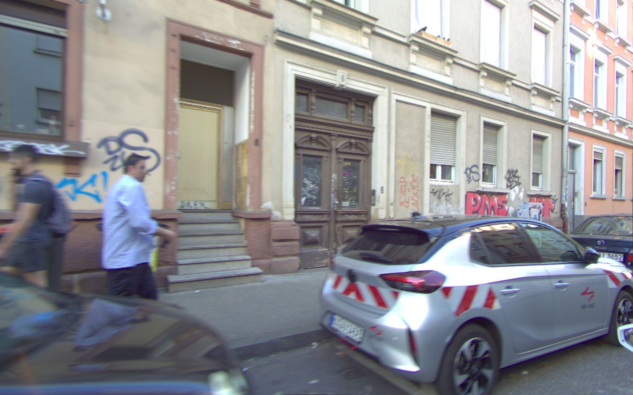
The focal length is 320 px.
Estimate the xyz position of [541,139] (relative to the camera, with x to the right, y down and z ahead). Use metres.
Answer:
(7.75, -2.01, 11.31)

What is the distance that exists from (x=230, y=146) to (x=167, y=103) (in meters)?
1.69

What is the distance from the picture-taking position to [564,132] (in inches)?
470

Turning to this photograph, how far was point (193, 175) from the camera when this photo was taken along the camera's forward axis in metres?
6.23

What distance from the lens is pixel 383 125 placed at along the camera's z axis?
23.9ft

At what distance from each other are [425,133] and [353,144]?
212cm

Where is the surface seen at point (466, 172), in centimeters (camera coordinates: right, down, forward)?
(403, -73, 890)

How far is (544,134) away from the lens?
36.8 feet

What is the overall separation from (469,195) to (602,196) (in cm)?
927

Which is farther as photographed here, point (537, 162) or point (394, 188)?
point (537, 162)

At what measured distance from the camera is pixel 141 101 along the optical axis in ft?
15.9

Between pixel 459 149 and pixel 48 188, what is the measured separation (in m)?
8.62

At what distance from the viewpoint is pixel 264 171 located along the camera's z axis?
231 inches

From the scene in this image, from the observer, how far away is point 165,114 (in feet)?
16.5

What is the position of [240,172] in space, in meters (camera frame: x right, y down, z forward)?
(-1.58, -0.53, 6.58)

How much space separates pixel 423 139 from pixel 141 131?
6175mm

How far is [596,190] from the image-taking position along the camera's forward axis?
13.7 meters

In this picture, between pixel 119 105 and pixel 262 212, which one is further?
pixel 262 212

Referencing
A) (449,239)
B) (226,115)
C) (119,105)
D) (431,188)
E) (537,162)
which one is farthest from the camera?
(537,162)

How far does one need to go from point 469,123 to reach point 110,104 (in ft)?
27.6

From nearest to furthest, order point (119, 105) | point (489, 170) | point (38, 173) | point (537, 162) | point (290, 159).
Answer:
1. point (38, 173)
2. point (119, 105)
3. point (290, 159)
4. point (489, 170)
5. point (537, 162)

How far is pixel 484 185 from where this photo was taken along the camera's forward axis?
362 inches

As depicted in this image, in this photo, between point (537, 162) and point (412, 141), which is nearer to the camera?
point (412, 141)
